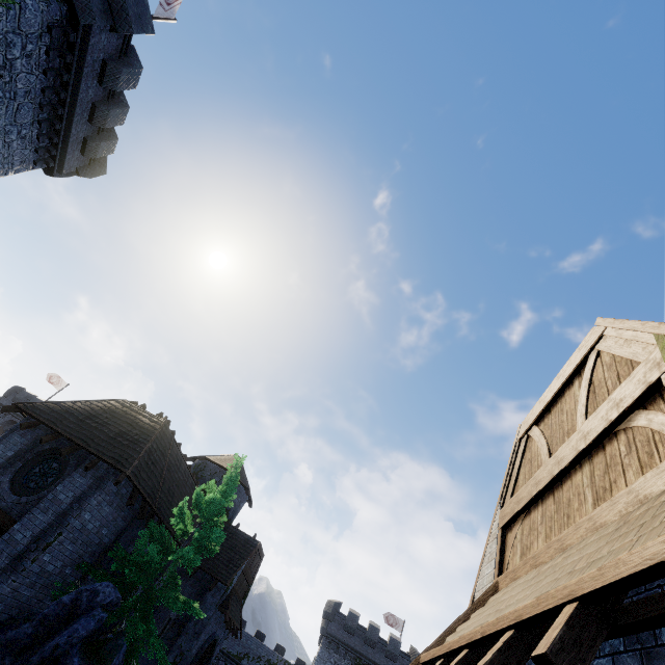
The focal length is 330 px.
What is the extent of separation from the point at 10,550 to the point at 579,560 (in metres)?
16.2

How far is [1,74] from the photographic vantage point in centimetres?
1305

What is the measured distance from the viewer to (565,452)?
478 centimetres

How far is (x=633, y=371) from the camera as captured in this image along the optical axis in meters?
3.88

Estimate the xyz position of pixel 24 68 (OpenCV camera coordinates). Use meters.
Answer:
(-12.65, -10.86, 13.66)

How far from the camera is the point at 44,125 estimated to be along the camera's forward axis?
16516 mm

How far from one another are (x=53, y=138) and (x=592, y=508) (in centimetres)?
2536

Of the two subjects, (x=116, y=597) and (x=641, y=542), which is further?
(x=116, y=597)

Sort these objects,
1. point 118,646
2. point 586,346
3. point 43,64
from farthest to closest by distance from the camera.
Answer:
point 43,64 → point 118,646 → point 586,346

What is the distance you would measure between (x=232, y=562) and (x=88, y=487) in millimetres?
12800

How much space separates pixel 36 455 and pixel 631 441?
19361 millimetres

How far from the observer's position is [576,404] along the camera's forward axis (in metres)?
5.19

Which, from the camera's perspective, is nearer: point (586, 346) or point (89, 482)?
point (586, 346)

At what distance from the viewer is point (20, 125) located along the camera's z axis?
51.9ft

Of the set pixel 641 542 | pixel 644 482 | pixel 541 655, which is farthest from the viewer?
pixel 644 482

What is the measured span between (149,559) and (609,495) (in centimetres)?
1527

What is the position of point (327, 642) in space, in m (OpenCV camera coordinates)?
(-0.53, 35.10, 37.62)

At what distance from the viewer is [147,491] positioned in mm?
14656

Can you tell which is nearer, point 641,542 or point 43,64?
point 641,542

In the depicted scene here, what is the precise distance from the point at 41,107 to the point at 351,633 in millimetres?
52328

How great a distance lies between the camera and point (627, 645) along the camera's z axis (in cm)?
274

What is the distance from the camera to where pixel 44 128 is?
1689 cm

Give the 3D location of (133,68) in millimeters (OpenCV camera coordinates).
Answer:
(-9631, -12800, 16094)
